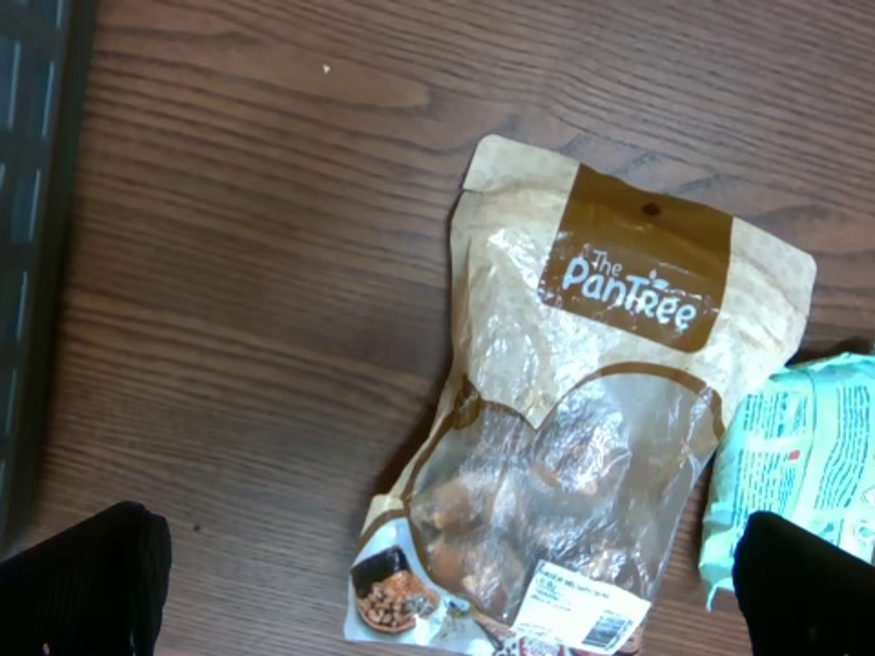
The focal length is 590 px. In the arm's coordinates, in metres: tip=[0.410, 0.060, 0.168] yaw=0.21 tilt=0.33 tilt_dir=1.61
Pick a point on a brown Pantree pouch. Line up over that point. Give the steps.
Brown Pantree pouch: pixel (631, 299)
Spot straight below the gripper: (419, 353)
Gap right in the picture ≈ 0.083 m
Gap up in the picture ≈ 0.028 m
Picture right, in the arm's axes = (cos(yaw), sin(yaw)) = (cos(0.21), sin(0.21)) = (0.978, 0.208)
Picture up, in the arm's axes = (-sin(yaw), cos(yaw)) = (-0.208, 0.978)
Move = gap right × picture right + gap up × picture up = 0.083 × (0.978, 0.208) + 0.028 × (-0.208, 0.978) = (0.075, 0.045) m
Goal = tip + move = (0.410, 0.060) + (0.075, 0.045) = (0.485, 0.105) m
Distance to move = √(0.075² + 0.045²) = 0.087 m
Lined up before moving (within 0.02 m)? 0.087 ≥ 0.02, so no
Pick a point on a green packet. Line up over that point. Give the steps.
Green packet: pixel (804, 449)
Spot straight below the gripper: (419, 353)
Gap right in the picture ≈ 0.166 m
Gap up in the picture ≈ -0.036 m
Picture right, in the arm's axes = (cos(yaw), sin(yaw)) = (cos(0.21), sin(0.21)) = (0.978, 0.208)
Picture up, in the arm's axes = (-sin(yaw), cos(yaw)) = (-0.208, 0.978)
Move = gap right × picture right + gap up × picture up = 0.166 × (0.978, 0.208) + (-0.036) × (-0.208, 0.978) = (0.170, -0.001) m
Goal = tip + move = (0.410, 0.060) + (0.170, -0.001) = (0.580, 0.059) m
Distance to move = √(0.170² + (-0.001)²) = 0.170 m
Lined up before moving (within 0.02 m)? 0.170 ≥ 0.02, so no
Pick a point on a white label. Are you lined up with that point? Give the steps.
White label: pixel (582, 613)
Spot straight below the gripper: (419, 353)
Gap right in the picture ≈ 0.069 m
Gap up in the picture ≈ -0.105 m
Picture right, in the arm's axes = (cos(yaw), sin(yaw)) = (cos(0.21), sin(0.21)) = (0.978, 0.208)
Picture up, in the arm's axes = (-sin(yaw), cos(yaw)) = (-0.208, 0.978)
Move = gap right × picture right + gap up × picture up = 0.069 × (0.978, 0.208) + (-0.105) × (-0.208, 0.978) = (0.089, -0.088) m
Goal = tip + move = (0.410, 0.060) + (0.089, -0.088) = (0.499, -0.028) m
Distance to move = √(0.089² + (-0.088)²) = 0.125 m
Lined up (within 0.02 m)? 0.125 ≥ 0.02, so no
